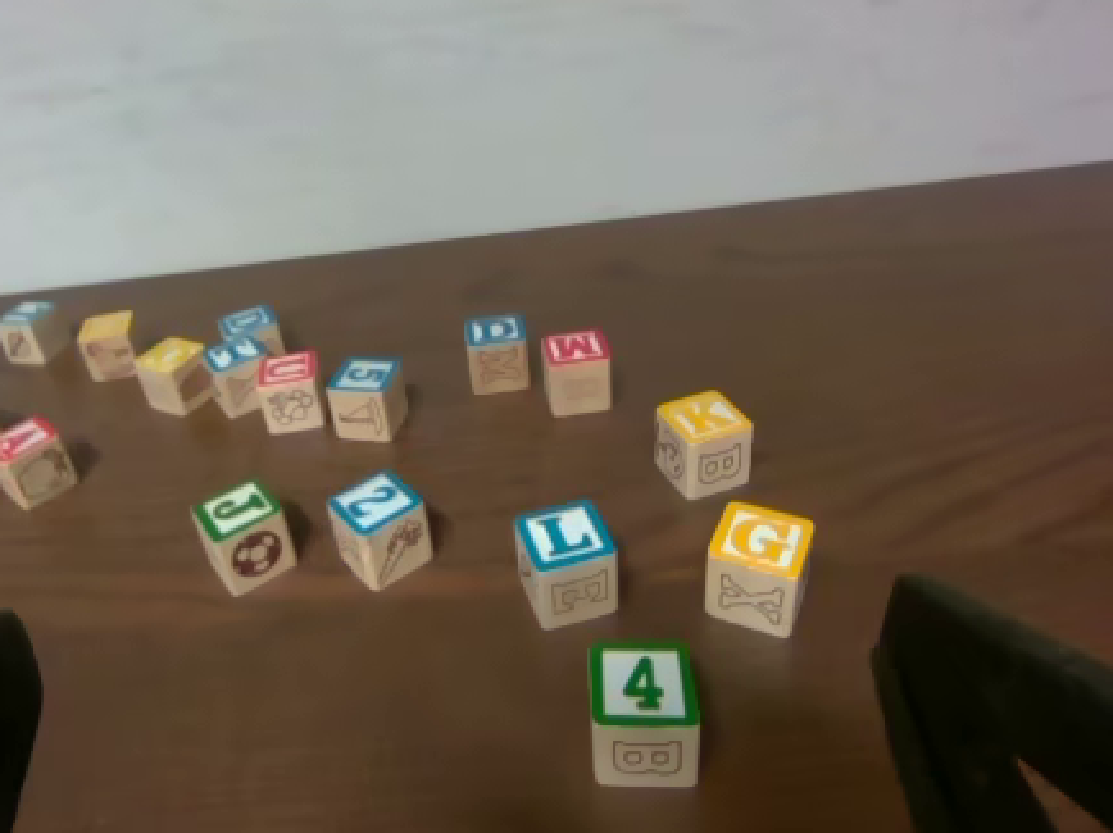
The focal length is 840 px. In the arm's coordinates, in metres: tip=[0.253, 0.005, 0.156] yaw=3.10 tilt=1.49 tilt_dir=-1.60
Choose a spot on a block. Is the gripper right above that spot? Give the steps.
Block: at (760, 542)
Spot straight below the gripper: below the picture
Offset right in the picture ~ 0.095 m
Offset up in the picture ~ 0.157 m
Picture right, in the arm's axes = (cos(yaw), sin(yaw)) = (cos(3.10), sin(3.10)) = (-0.999, 0.042)
Picture up, in the arm's axes = (-sin(yaw), cos(yaw)) = (-0.042, -0.999)
Move = offset right * picture right + offset up * picture up = 0.095 * (-0.999, 0.042) + 0.157 * (-0.042, -0.999) = (-0.101, -0.153) m
Target = tip + move = (0.253, 0.005) + (-0.101, -0.153) = (0.152, -0.148) m
Length of the move = sqrt((-0.101)**2 + (-0.153)**2) = 0.183 m
Lined up (within 0.02 m)? 0.183 >= 0.02, so no
